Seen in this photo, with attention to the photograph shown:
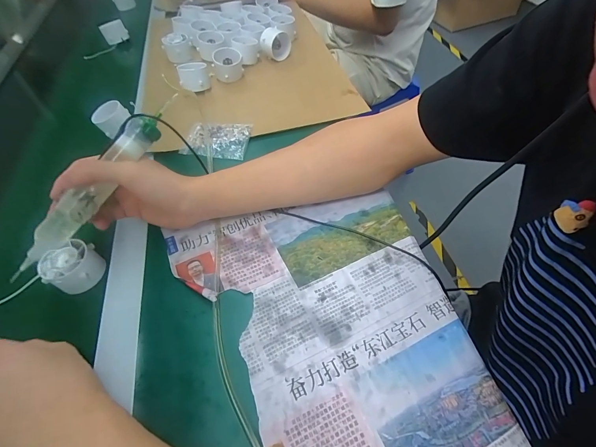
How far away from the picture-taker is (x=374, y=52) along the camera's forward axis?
90.8 centimetres

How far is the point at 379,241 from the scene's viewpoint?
35.1cm

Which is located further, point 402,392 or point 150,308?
point 150,308

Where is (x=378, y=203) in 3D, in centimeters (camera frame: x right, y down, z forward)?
(10.0, -2.4, 38.9)

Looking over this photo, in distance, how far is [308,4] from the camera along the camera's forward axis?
2.750 ft

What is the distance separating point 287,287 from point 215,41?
52.3 centimetres

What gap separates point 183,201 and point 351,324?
0.699ft

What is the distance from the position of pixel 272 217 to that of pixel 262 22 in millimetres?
476

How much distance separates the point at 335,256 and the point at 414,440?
6.87 inches

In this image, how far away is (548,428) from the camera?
28.2 cm

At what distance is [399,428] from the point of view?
24.8cm

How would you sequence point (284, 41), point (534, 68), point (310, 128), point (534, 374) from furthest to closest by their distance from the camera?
point (284, 41) > point (310, 128) > point (534, 374) > point (534, 68)

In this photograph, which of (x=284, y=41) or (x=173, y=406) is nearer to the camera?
(x=173, y=406)

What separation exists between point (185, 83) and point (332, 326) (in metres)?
0.461

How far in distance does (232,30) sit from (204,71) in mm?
148

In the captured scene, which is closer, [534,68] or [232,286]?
[534,68]

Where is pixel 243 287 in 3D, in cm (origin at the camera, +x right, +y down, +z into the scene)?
(-5.7, 6.6, 32.7)

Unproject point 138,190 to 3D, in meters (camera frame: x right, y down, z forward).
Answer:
(-0.158, -0.033, 0.311)

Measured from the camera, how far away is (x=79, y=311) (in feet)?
1.091

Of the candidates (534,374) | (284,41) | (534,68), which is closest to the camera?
(534,68)

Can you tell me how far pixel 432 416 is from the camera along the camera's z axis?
9.88 inches

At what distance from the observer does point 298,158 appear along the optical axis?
35.7 centimetres

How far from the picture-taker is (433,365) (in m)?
0.274
